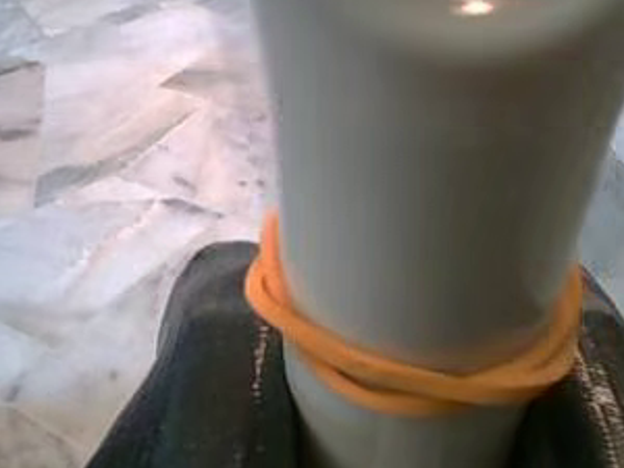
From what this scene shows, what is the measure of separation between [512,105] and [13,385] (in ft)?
3.863

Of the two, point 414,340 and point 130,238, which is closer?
point 414,340

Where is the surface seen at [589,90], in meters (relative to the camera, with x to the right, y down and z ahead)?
(0.023, -0.012, 0.071)

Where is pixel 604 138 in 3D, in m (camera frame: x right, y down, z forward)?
(0.027, -0.009, 0.077)

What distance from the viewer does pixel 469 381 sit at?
0.061m

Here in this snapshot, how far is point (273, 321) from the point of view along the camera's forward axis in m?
0.065

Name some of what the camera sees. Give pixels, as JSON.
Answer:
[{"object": "pale dustpan handle", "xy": [427, 165]}]

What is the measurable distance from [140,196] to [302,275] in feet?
4.752

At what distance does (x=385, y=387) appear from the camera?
6.2cm

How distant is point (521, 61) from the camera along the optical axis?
6.7 centimetres

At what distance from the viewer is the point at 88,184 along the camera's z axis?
5.031 feet

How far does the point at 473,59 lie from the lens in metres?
0.067

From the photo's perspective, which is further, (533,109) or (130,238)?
(130,238)

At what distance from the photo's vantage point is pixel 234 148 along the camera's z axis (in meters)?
1.571

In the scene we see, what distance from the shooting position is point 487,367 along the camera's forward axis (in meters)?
0.062
